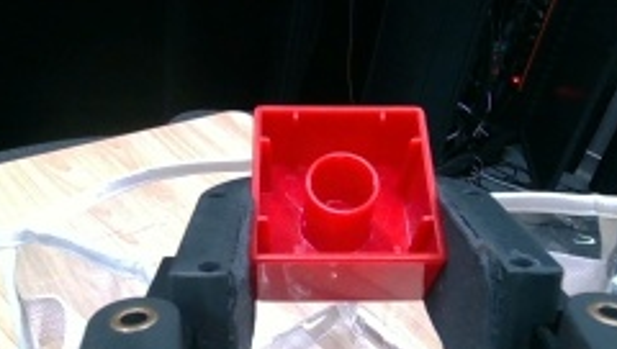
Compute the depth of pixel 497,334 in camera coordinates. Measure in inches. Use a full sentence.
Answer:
The camera sees pixel 497,334 at a depth of 2.9 in.
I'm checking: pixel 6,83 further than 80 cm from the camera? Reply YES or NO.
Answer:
YES.
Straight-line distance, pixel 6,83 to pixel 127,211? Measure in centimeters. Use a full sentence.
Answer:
Pixel 6,83 and pixel 127,211 are 100.9 cm apart.
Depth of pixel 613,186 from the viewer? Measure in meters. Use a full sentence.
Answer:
The distance between the lens and pixel 613,186 is 2.033 m.
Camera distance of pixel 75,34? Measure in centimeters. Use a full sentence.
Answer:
The camera is separated from pixel 75,34 by 135.8 cm.
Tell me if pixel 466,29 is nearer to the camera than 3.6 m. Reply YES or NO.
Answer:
YES.
